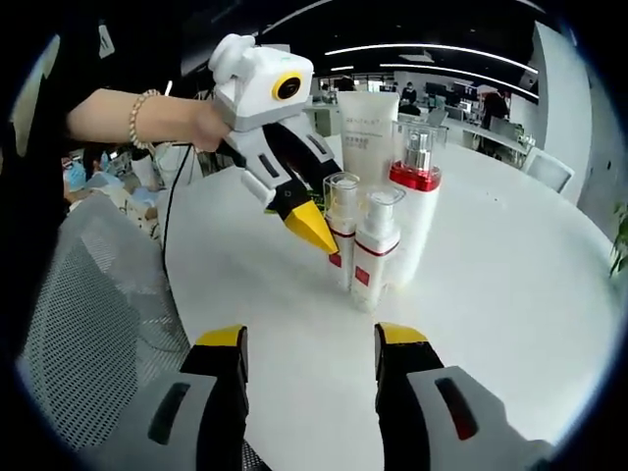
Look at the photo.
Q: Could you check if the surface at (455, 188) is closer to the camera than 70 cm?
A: Yes.
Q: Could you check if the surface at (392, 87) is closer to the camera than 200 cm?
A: No.
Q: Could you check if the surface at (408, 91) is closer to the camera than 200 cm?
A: No.
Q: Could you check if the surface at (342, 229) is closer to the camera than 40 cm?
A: Yes.
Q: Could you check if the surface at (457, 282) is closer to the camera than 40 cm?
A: Yes.
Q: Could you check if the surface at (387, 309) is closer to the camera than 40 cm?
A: Yes.
